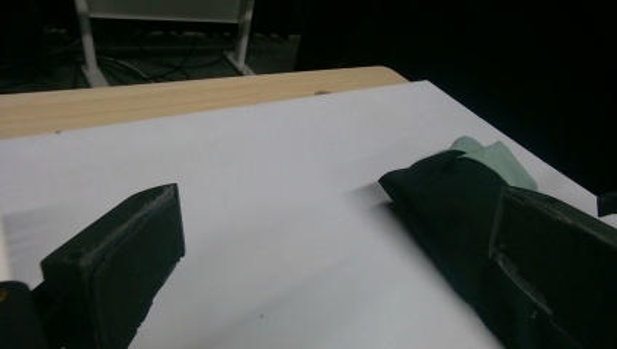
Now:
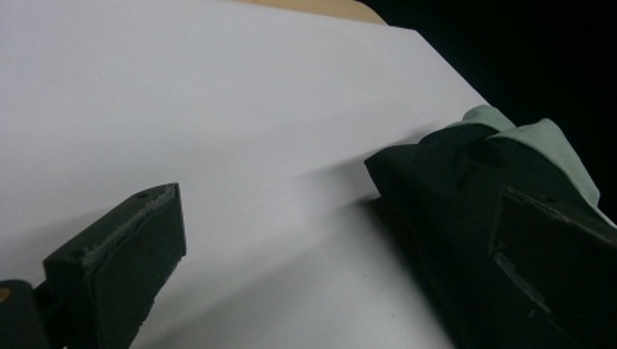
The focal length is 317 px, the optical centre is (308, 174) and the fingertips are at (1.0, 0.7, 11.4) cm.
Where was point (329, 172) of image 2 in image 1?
[359, 190]
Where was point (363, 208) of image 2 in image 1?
[382, 208]
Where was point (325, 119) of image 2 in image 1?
[356, 160]
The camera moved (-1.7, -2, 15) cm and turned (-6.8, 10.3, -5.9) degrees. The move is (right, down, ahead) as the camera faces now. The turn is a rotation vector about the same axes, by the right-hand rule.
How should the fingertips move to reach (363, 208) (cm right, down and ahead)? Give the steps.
In image 1: (382, 208)
Lens distortion: small
Corrected for the turn = (382, 208) rotated by (6.8, -10.3, 5.9) degrees = (322, 174)
Shift in x = 322 - 363 = -41 px
Pixels from centre = 322 - 308 = 14 px
Depth = (focal length * move right - pixels from centre * move ahead) / shift = (317 * (-1.7) - 14 * 15) / (-41) = (-538.9 - 210) / (-41) = -748.9 / (-41) = 18.3 cm
Right of the camera = (x - centre x) * depth / focal length = (363 - 308) * 18.3 / 317 = 3.2 cm
Down from the camera = (y - centre y) * depth / focal length = (208 - 174) * 18.3 / 317 = 2.0 cm
From the fingertips = (right, down, depth) - fingertips = (3.2, 2.0, 18.3) - (1.0, 0.7, 11.4) = (2.2, 1.3, 6.9) cm
Is that point where the fingertips would close? no
